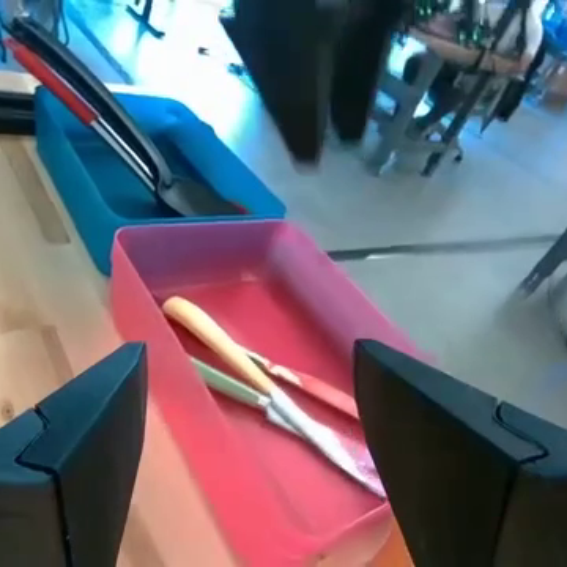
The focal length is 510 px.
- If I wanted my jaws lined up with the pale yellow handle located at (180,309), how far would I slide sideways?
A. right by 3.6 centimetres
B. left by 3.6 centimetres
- B
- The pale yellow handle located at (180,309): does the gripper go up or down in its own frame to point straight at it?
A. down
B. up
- A
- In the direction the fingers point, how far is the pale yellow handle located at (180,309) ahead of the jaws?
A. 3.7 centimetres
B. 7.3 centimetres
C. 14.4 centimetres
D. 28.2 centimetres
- D
